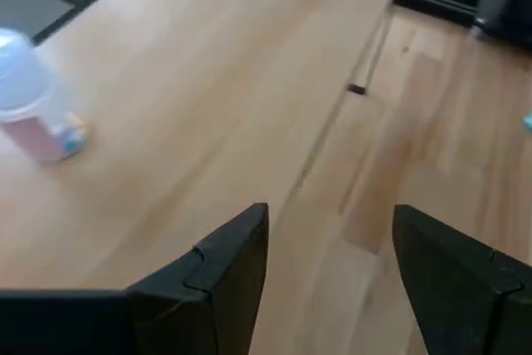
Q: Ignoring left-right and up-down, how far ahead of the fingers along the tool axis is the white cap located at column 0, row 73?
Options: 5.8 cm | 8.2 cm | 11.7 cm
A: 5.8 cm
Q: How far do I shift left or right to line up with the white cap located at column 0, row 73?
Options: 14.1 cm left | 14.1 cm right
A: 14.1 cm left
